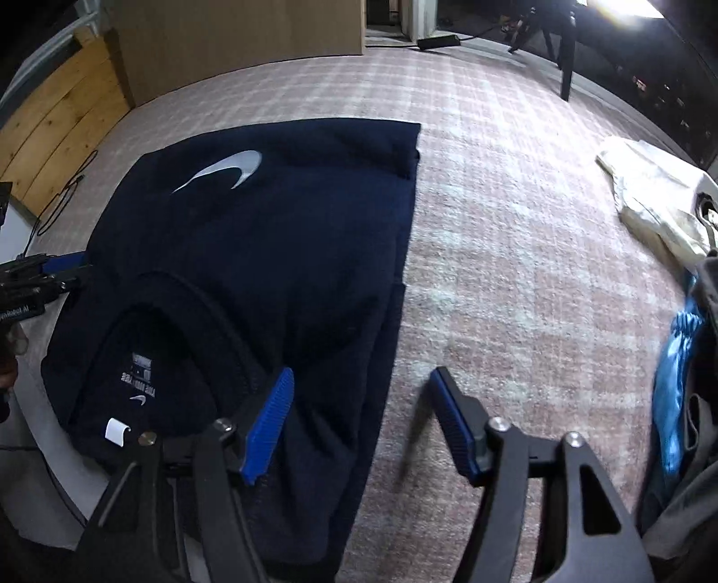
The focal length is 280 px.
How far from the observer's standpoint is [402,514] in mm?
116

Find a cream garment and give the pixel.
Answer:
(655, 192)

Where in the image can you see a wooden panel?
(234,40)

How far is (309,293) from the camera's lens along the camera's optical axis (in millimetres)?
146

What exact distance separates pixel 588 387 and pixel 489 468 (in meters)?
0.13

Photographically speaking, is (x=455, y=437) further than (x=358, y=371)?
No

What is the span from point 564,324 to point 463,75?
0.37m

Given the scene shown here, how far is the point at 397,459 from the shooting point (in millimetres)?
129

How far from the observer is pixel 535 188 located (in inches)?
7.64

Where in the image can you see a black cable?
(59, 202)

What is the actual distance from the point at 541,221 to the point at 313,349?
191 millimetres

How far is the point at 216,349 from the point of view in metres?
0.13

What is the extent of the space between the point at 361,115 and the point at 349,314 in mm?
221

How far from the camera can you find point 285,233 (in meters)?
0.16

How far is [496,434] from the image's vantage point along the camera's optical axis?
72 millimetres

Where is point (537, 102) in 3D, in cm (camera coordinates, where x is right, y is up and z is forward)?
(24.9, 28.1, 26.2)

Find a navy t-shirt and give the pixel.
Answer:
(269, 250)

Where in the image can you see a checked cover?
(515, 268)

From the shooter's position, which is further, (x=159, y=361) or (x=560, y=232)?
(x=560, y=232)

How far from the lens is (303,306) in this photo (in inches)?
5.64

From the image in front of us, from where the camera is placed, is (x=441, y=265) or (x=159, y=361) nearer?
(x=159, y=361)

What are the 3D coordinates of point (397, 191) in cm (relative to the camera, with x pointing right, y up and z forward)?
(2.4, 7.3, 17.6)
